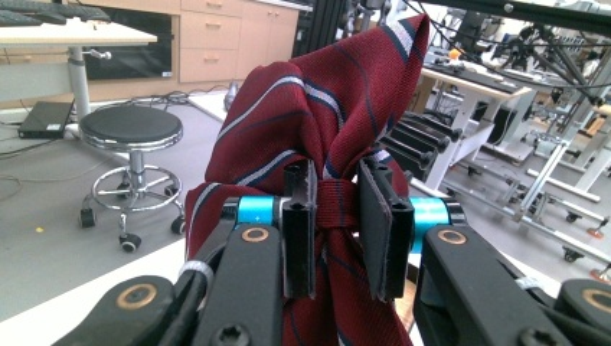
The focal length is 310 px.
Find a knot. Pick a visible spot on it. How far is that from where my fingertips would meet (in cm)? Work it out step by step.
Where the fingertips would meet: at (332, 193), depth ≈ 11.4 cm
Knot: at (337, 191), depth ≈ 10.1 cm
Ahead = object depth - fingertip depth = 10.1 - 11.4 = -1.3 cm
Right of the fingertips ≈ 0.1 cm
Down from the fingertips ≈ -0.2 cm
Straight-line distance = √(ahead² + right² + down²) = √((-1.3)² + 0.1² + (-0.2)²) = 1.3 cm
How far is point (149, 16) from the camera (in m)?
2.159
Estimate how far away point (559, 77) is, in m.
1.404
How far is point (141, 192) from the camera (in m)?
1.200
